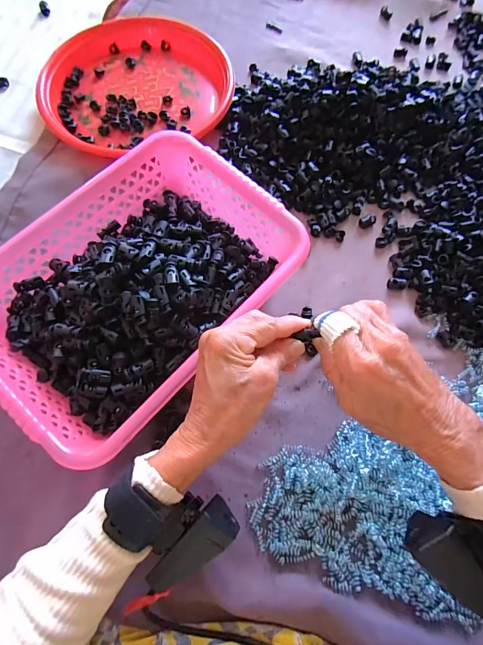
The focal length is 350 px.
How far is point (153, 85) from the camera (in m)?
0.475
